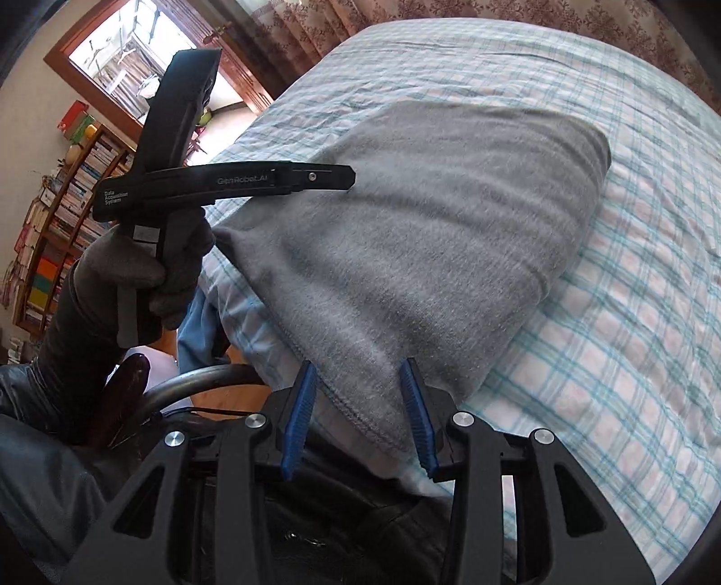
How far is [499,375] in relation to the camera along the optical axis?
0.479ft

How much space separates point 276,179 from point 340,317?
0.085 m

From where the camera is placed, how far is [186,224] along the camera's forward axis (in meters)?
0.152

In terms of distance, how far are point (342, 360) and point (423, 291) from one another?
0.183 ft

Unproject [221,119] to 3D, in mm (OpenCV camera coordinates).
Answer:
(-2172, -2843, 3397)

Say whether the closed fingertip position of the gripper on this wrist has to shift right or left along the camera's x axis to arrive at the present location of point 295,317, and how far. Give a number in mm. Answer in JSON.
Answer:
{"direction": "left", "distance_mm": 39}

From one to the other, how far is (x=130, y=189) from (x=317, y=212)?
0.459ft

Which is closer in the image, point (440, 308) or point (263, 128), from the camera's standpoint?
point (440, 308)

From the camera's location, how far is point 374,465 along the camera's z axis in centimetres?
13.7

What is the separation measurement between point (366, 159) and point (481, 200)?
10.9 centimetres

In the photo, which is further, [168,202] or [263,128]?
[263,128]

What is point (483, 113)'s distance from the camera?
0.198 meters

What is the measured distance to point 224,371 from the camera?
10.87 inches

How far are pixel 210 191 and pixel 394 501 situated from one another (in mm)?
192

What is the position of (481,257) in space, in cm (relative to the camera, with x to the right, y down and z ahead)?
(6.8, -2.2, 14.2)

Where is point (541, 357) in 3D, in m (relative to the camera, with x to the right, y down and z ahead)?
(0.112, 0.037, 0.140)

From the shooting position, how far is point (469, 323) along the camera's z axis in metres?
0.126

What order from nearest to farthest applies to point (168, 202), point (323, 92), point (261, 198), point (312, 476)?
point (168, 202), point (312, 476), point (261, 198), point (323, 92)

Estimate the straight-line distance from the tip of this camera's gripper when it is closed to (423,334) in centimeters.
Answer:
3.6

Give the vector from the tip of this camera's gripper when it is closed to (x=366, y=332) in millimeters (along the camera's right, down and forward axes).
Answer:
(4, -18, 15)

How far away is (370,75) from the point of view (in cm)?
40.2

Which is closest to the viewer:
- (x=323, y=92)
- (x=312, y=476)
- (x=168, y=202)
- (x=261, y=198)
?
(x=168, y=202)

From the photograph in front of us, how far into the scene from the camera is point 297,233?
8.14 inches

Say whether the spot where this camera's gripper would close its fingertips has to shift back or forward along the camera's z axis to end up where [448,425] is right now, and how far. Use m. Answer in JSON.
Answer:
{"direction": "back", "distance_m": 0.055}

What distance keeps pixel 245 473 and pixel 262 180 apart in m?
0.134

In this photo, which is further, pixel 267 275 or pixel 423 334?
pixel 267 275

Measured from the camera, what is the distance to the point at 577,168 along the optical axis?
149 mm
